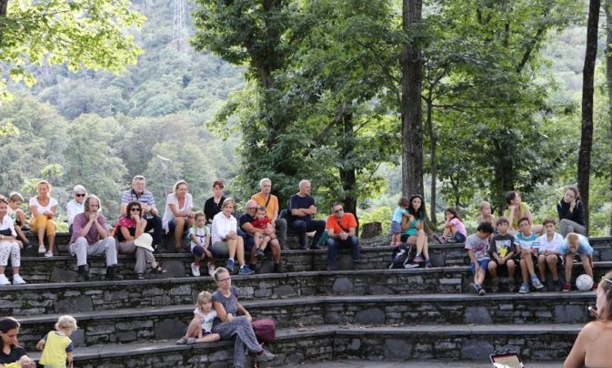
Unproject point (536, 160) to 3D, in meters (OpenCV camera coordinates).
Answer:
(6.41, -0.65, 17.54)

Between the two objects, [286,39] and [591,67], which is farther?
[286,39]

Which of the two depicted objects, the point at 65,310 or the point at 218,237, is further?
the point at 218,237

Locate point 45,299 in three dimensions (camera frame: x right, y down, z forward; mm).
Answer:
(-3352, 1488, 8440)

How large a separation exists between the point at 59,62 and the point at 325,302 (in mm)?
9843

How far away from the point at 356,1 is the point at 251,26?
12.4ft

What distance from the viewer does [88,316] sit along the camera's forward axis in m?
7.88

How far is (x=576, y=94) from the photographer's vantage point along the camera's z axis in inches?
1003

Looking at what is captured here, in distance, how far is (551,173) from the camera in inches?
696

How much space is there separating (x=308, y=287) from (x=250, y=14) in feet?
26.9

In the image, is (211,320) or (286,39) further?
(286,39)

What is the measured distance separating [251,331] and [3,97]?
11.2m

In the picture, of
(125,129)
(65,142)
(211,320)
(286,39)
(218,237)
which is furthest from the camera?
(125,129)

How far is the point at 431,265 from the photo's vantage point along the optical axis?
1088cm

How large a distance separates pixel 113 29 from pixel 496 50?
8.67m

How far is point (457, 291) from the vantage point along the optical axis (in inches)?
384

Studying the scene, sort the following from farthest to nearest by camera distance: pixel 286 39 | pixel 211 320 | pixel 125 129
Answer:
pixel 125 129 → pixel 286 39 → pixel 211 320

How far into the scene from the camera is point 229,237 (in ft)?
33.3

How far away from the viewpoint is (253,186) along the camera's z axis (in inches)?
632

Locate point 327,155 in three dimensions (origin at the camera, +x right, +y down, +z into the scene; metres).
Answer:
(0.57, -0.73, 16.56)

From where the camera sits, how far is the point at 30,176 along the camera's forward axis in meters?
44.9

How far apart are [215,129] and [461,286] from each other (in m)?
11.6

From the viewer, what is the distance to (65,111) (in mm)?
75596
